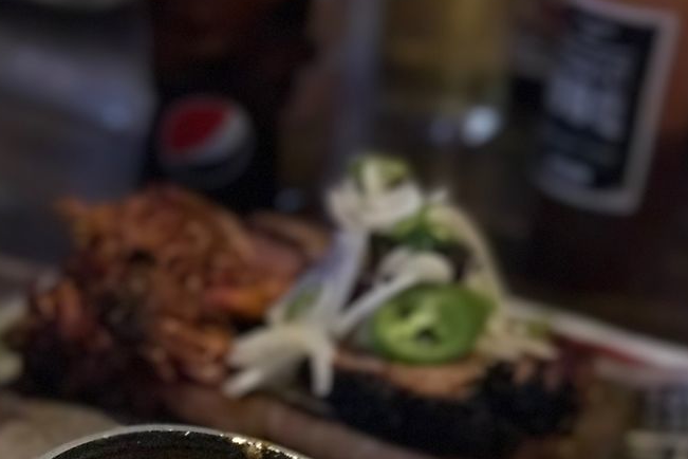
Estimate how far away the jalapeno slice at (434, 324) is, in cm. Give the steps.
Opposite edges: (365, 327), (486, 322)
True span ≈ 3.8 cm
Apparent span = √((486 − 365)² + (327 − 322)²) = 121 px
Focal length ≈ 1580 px
Depth = focal length × true span / apparent span = 1580 × 3.8 / 121 = 49.6 cm
